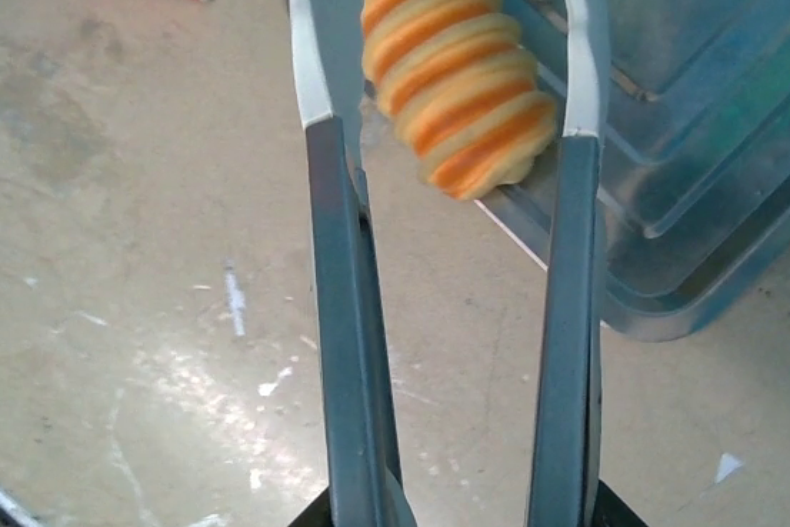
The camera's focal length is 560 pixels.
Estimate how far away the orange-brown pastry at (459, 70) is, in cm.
23.1
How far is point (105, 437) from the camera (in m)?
0.279
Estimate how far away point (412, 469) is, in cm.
26.3
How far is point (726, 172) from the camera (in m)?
0.252
